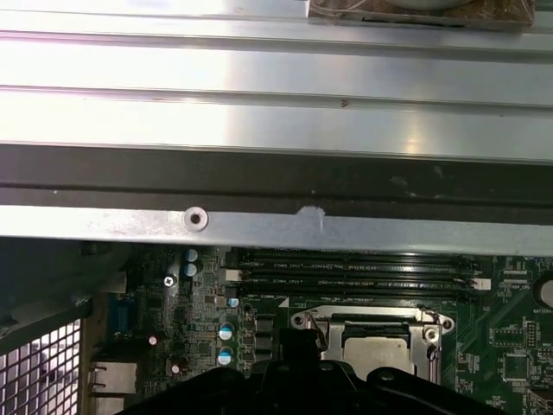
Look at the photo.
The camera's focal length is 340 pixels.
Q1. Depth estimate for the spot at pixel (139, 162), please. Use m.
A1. Roughly 0.068 m.

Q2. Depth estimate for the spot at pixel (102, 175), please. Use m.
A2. Roughly 0.068 m.

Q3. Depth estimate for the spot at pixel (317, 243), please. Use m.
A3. Roughly 0.068 m.

